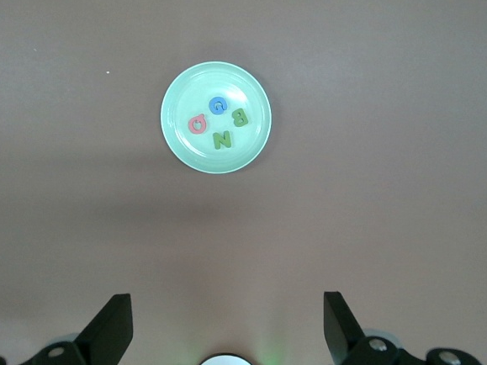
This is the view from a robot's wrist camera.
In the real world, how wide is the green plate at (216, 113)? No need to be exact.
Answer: ~196 mm.
